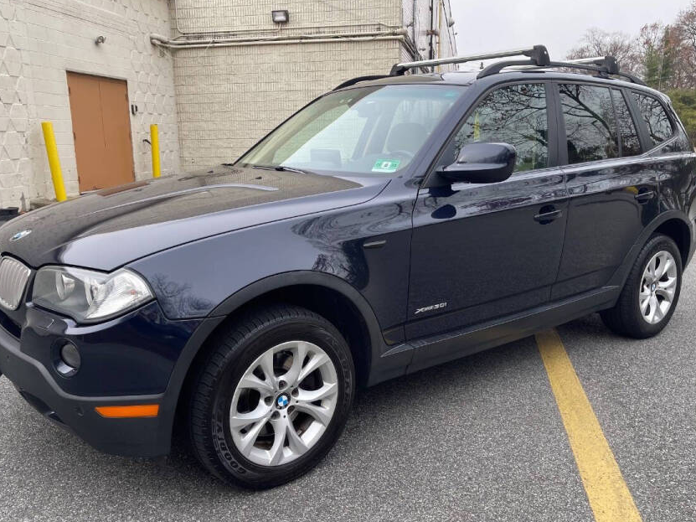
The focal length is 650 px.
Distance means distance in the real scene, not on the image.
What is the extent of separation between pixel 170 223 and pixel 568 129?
7.98 ft

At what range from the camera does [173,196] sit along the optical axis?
2930 millimetres

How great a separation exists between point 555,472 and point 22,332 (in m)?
2.20

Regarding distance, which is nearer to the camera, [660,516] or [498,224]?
[660,516]

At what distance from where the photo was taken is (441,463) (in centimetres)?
279

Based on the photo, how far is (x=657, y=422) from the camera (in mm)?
3179

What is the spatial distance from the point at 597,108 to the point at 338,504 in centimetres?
291

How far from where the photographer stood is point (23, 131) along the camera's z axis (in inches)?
402

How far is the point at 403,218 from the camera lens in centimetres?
287

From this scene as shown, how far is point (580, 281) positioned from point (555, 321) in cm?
30

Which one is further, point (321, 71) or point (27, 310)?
point (321, 71)

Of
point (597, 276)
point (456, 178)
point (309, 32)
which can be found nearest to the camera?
point (456, 178)

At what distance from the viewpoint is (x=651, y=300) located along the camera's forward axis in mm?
4365

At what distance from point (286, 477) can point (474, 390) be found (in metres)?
1.32

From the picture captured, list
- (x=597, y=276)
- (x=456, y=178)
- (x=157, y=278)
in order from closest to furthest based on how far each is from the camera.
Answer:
1. (x=157, y=278)
2. (x=456, y=178)
3. (x=597, y=276)

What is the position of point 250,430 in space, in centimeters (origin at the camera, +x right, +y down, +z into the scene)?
(-38, 66, 252)

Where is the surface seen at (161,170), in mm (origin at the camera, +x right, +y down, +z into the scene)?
(-4034, -1953, 13921)

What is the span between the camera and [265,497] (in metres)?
2.56

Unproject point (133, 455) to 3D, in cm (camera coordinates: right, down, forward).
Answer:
(-78, 70, 233)

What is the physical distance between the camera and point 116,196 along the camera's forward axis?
3.09 meters

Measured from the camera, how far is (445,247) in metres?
3.03

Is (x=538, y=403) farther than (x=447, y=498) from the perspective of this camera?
Yes

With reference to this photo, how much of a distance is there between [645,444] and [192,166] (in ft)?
43.6
